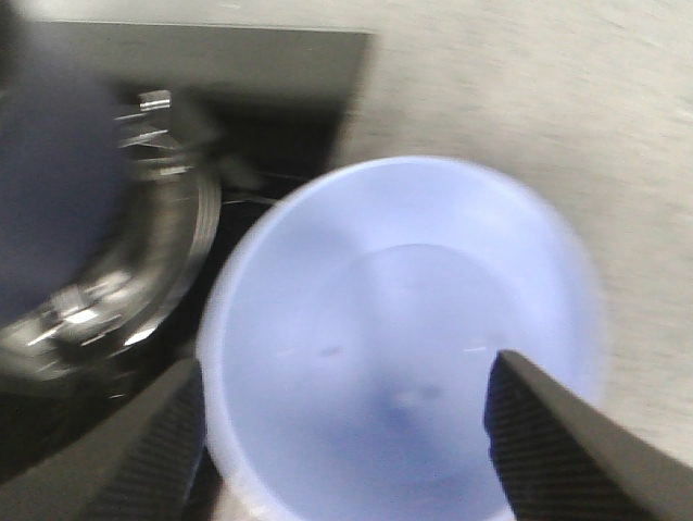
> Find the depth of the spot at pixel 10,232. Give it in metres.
0.223 m
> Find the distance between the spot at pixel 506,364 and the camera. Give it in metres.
0.106 m
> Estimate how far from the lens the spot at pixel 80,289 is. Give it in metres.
0.300 m
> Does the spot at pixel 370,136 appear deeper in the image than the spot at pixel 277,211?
Yes
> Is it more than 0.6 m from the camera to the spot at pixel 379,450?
No
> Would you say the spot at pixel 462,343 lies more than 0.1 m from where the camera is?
Yes
